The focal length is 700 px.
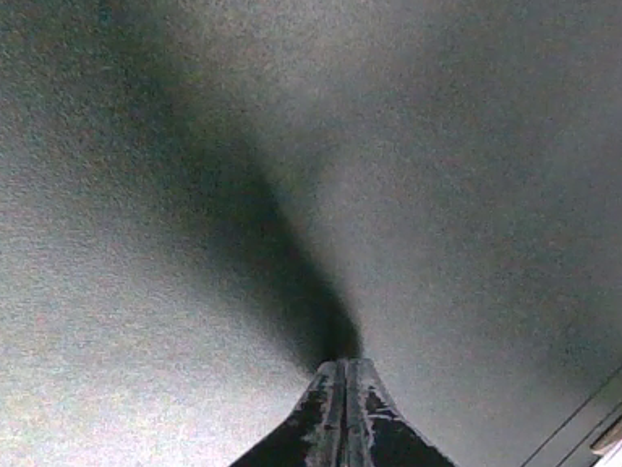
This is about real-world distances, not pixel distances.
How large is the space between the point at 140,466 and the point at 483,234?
8.6 centimetres

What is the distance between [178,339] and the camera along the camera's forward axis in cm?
12.9

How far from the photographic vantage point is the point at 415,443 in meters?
0.094

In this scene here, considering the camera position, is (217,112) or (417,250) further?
(417,250)

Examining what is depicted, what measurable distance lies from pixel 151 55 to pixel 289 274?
0.159 ft

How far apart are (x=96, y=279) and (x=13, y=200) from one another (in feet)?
0.062

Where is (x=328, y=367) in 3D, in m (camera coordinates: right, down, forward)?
(0.004, 0.027, 0.137)

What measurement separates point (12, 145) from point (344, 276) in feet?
0.206

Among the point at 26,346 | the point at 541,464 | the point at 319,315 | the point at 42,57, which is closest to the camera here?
the point at 42,57

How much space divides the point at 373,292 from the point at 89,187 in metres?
0.060

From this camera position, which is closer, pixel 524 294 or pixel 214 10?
pixel 214 10

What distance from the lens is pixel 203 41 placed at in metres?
0.097

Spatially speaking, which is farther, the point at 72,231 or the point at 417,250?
the point at 417,250

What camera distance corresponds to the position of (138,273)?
116 millimetres

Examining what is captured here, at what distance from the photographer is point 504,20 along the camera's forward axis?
112 millimetres

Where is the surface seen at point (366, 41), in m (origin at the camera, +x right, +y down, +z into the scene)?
(0.009, -0.028, 0.106)

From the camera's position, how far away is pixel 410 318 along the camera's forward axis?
148 millimetres

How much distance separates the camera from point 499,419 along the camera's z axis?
18.9 cm

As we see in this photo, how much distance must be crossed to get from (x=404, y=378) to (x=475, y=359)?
19 millimetres

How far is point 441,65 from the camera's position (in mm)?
113

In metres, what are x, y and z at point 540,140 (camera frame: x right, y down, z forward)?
(0.043, -0.017, 0.131)

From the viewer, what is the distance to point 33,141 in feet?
0.320

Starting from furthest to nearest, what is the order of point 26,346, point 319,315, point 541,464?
point 541,464
point 319,315
point 26,346
